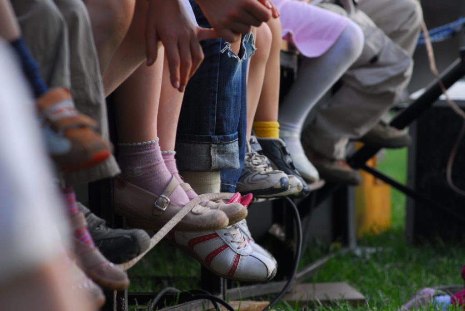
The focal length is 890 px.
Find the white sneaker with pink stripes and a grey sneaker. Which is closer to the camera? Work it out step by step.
White sneaker with pink stripes: pixel (225, 254), depth ≈ 176.8 cm
Grey sneaker: pixel (116, 239), depth ≈ 140.8 cm
Compare the depths: 140.8 < 176.8
Closer to the camera: grey sneaker
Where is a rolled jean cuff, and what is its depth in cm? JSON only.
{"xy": [207, 152], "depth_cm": 181.0}
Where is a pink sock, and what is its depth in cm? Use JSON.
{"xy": [148, 169], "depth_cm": 162.6}
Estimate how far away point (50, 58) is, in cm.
122.6
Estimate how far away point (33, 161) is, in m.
0.916
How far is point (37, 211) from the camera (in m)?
0.915
